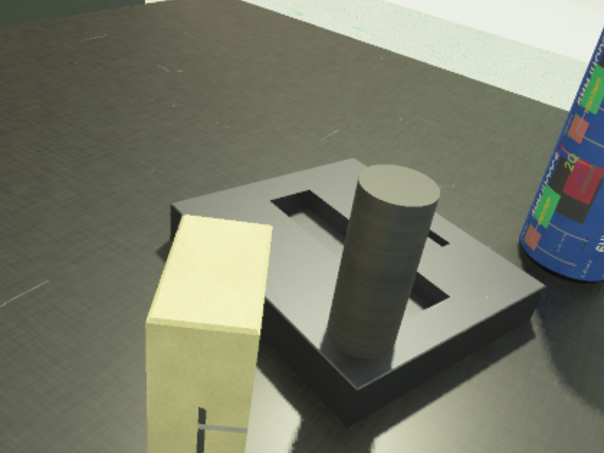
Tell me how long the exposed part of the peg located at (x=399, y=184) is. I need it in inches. Approx. 2.5 inches
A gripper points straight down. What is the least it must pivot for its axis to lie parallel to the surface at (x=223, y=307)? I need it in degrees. Approx. 90 deg
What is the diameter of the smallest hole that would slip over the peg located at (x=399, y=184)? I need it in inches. Approx. 1.0 inches
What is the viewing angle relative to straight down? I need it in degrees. Approx. 57 deg
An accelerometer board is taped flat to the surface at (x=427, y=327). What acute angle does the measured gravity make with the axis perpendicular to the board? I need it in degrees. Approx. 0 deg
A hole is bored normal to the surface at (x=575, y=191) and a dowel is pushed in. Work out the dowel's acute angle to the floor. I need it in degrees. Approx. 0 deg
